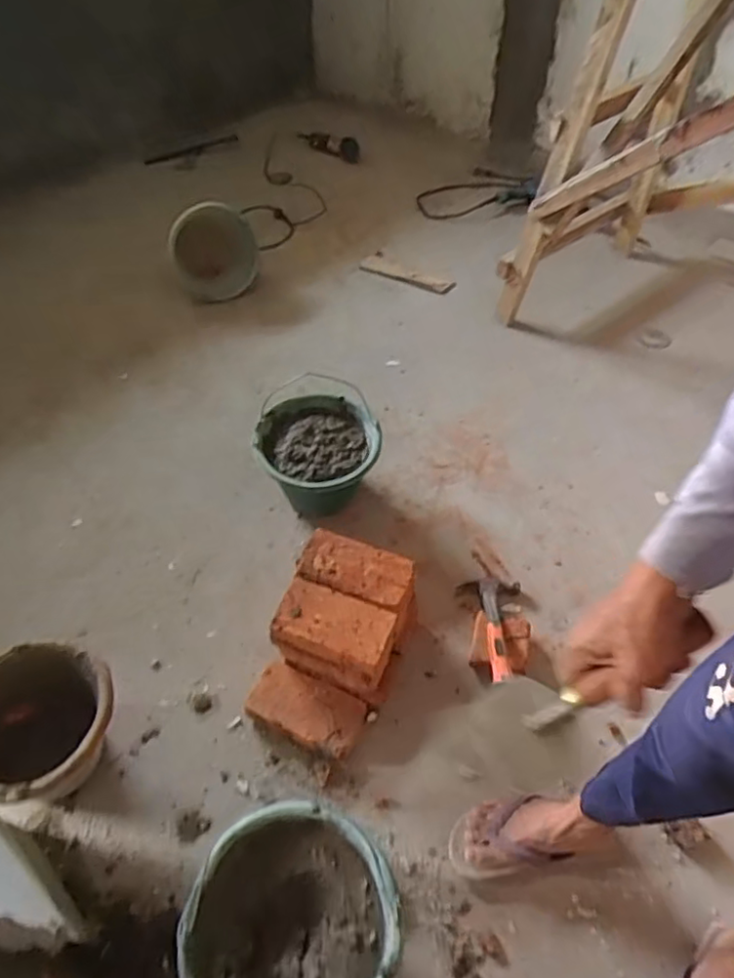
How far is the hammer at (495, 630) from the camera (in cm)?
115.5
